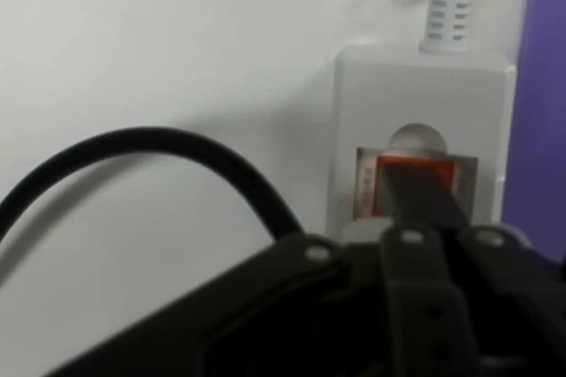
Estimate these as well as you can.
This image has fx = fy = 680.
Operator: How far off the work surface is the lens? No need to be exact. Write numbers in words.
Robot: twenty-two centimetres
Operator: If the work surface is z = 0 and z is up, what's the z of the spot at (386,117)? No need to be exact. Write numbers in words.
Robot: four centimetres
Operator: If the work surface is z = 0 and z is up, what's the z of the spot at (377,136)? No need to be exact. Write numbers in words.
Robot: four centimetres
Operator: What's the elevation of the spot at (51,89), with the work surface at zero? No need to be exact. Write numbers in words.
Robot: zero centimetres
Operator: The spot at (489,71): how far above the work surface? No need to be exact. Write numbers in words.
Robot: four centimetres
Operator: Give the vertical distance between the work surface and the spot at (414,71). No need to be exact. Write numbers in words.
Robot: four centimetres
